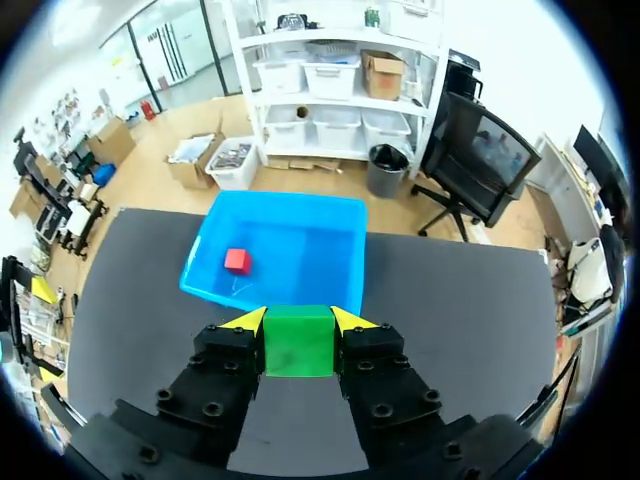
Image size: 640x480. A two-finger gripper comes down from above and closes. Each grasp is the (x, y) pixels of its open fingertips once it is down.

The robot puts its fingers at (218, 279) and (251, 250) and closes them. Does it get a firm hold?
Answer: No

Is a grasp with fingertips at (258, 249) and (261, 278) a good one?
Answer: No

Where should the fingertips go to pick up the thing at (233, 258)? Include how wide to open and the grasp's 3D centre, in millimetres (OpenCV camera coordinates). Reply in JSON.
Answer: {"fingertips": [[234, 285], [247, 245]], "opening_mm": 68, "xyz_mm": [-102, 48, 309]}

